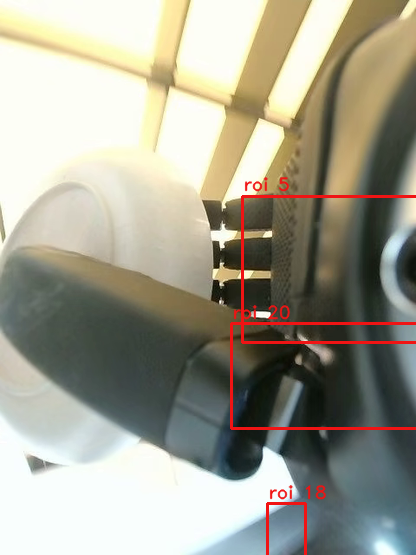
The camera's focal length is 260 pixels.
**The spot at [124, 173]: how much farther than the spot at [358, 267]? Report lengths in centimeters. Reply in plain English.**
Roughly 7.0 cm farther from the camera.

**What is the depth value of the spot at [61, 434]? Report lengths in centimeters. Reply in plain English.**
It's 13.7 cm away.

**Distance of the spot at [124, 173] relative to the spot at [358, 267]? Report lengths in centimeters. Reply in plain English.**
~10.3 cm

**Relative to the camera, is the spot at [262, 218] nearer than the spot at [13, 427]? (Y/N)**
Y.

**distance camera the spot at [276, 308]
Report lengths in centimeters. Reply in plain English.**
About 7.3 cm.

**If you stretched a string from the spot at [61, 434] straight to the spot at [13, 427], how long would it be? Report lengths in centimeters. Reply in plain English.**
Around 3.9 cm, point to point.

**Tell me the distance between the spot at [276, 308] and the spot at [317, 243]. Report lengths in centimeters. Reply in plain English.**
They're about 2.4 cm apart.

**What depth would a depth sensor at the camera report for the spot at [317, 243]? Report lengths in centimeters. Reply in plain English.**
It's roughly 5.4 cm from the lens.

